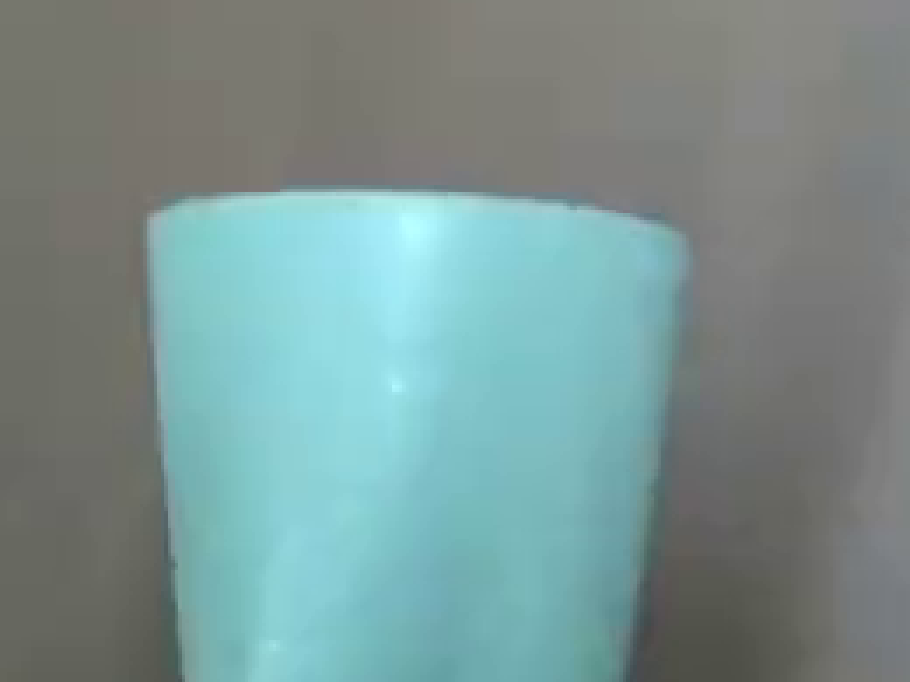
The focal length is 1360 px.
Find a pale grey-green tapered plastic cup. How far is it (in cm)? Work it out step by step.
Pixel: (414, 382)
Endpoints: (173, 535), (645, 535)
Apparent span = 645 - 173 = 472 px
Physical span ≈ 6.0 cm
Depth = focal length × physical span / apparent span = 1360 × 6.0 / 472 = 17.3 cm
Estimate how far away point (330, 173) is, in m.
0.237
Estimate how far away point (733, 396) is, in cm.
22.2
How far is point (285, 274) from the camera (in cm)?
16.0
